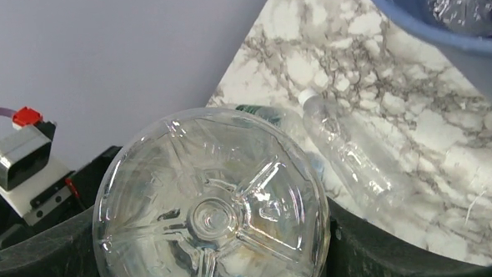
What's the grasp width for the bottle seen at (375, 180) (cm)? No need to be exact.
Answer:
7
Please report the distance between the lens and the bottle seen at (375, 180). Use cm. No need to be exact.
Answer:
46
What's the depth of the white cap in this frame (cm)? No need to be exact.
Answer:
53
Give me a length estimate for the bottle seen at (375, 180). Use cm. No need to be exact.
Answer:
19
